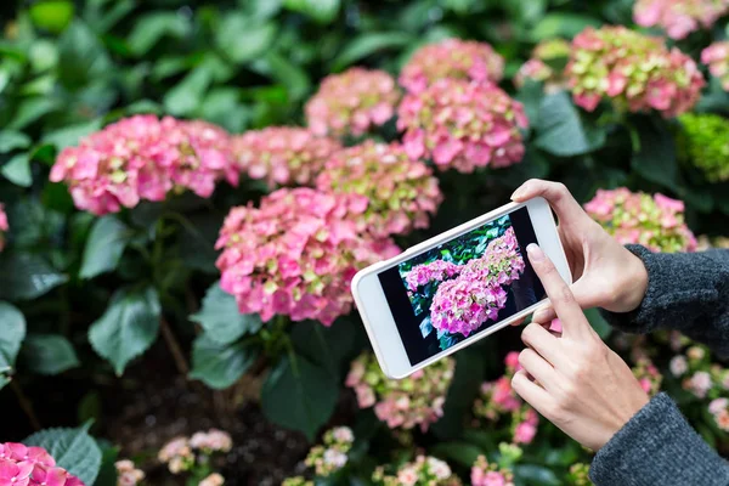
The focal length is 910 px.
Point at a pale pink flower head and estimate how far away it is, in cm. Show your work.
Location: (297, 255)
Endpoints: (219, 267), (389, 241)
Span in pixels = √((389 - 219)² + (267 - 241)²) = 172 px
Real span ≈ 13.4 cm
Distance = focal length · real span / span in pixels = 910 · 13.4 / 172 = 70.9 cm
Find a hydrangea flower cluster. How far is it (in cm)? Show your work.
Location: (145, 162)
Endpoints: (50, 176), (227, 150)
Span in pixels = √((227 - 50)² + (176 - 150)²) = 179 px
Real span ≈ 15.3 cm
Distance = focal length · real span / span in pixels = 910 · 15.3 / 179 = 77.8 cm
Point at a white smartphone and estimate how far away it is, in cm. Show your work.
Location: (456, 286)
Endpoints: (371, 337), (555, 227)
Span in pixels = √((555 - 371)² + (337 - 227)²) = 214 px
Real span ≈ 14.7 cm
Distance = focal length · real span / span in pixels = 910 · 14.7 / 214 = 62.5 cm
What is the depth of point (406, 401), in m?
0.75
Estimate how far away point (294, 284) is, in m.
0.69
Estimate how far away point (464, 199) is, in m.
0.90
